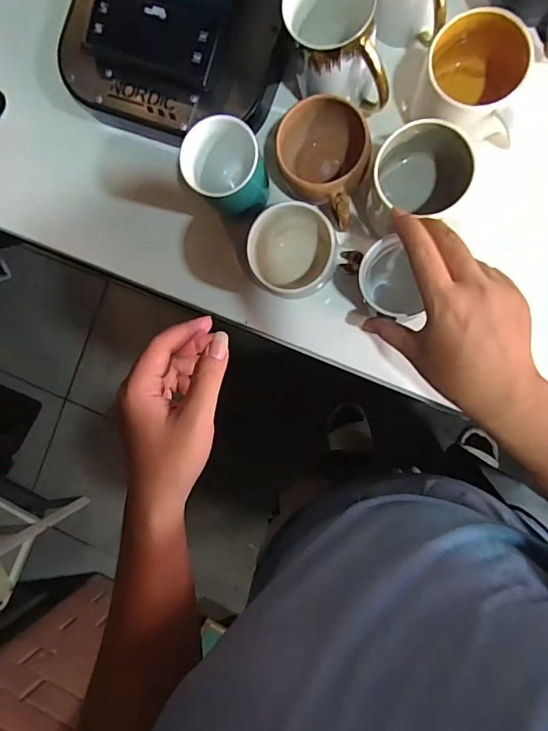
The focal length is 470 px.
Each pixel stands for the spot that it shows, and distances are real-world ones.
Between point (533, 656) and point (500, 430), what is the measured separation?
5.85 inches

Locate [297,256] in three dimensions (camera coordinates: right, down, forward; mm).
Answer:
(23, -104, 449)

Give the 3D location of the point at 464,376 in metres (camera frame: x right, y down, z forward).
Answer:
(0.131, 0.008, 0.315)

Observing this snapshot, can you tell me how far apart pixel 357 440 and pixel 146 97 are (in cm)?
110.0

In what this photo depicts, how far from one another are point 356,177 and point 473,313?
0.563ft

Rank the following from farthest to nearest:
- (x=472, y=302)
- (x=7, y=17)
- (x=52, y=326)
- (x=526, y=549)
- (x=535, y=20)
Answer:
(x=52, y=326)
(x=7, y=17)
(x=535, y=20)
(x=526, y=549)
(x=472, y=302)

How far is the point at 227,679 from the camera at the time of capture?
238mm

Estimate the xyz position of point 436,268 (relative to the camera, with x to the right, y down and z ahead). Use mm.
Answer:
(109, -64, 309)

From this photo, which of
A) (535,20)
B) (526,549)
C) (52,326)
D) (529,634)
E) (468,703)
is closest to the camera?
(468,703)

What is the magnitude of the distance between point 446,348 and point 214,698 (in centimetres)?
24.8

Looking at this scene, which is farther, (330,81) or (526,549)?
(330,81)

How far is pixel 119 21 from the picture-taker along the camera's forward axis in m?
0.442

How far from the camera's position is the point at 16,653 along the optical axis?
104.6 cm

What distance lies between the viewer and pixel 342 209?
39.8cm

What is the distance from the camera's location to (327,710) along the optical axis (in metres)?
0.194

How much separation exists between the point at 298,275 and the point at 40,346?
1389mm

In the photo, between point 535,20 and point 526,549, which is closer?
point 526,549

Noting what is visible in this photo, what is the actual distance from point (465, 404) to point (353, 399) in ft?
3.375

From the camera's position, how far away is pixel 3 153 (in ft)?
1.780

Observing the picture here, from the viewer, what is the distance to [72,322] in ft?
4.862

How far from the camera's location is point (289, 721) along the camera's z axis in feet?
0.635

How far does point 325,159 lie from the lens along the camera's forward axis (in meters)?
0.449

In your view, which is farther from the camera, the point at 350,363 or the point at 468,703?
the point at 350,363
